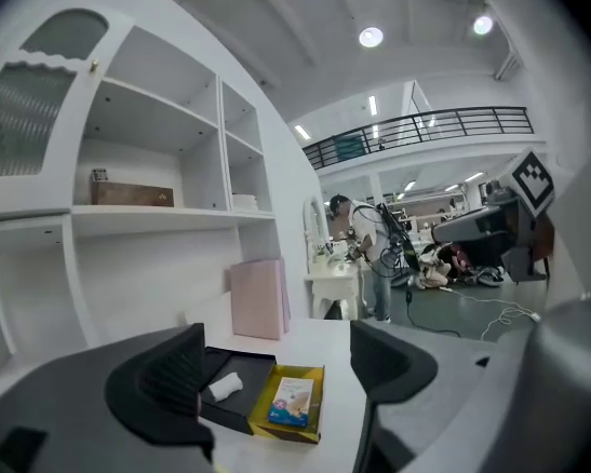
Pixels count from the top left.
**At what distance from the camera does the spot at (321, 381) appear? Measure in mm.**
338 mm

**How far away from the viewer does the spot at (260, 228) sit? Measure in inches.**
30.6 in

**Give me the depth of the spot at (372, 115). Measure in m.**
4.536 m

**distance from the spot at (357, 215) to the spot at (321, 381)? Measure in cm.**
151.5 cm

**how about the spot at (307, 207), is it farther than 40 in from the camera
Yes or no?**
yes

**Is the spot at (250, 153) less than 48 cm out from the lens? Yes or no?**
no

